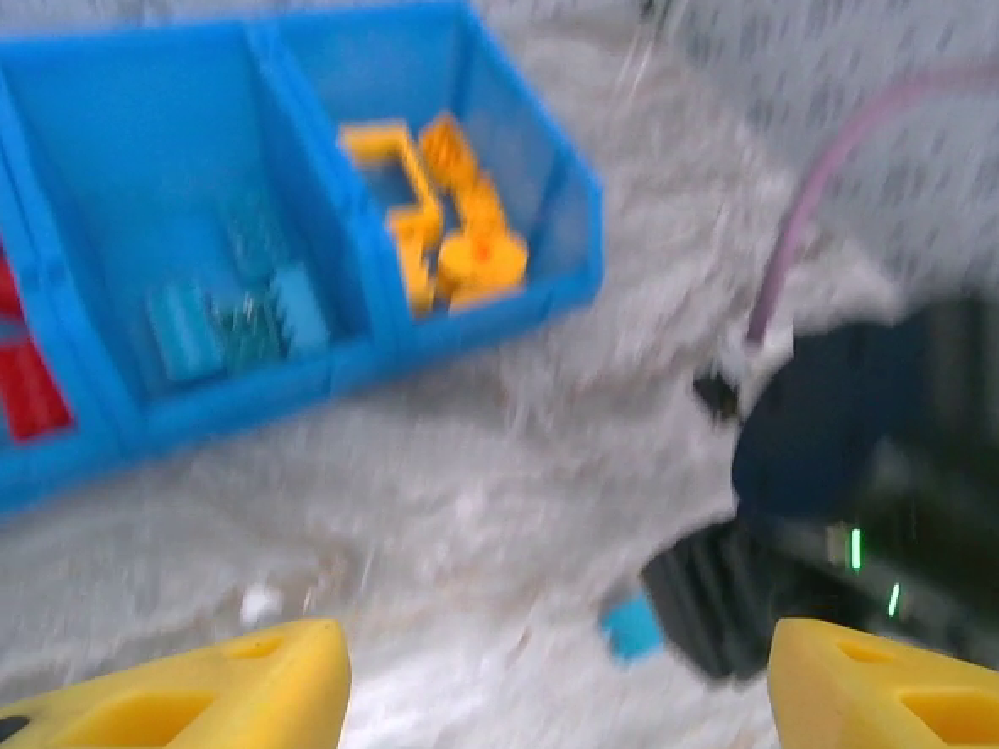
the small light blue brick at (633, 629) horizontal offset from tool tip	right 4.5 cm
end effector to the small light blue brick at (633, 629) axial	22.2 cm
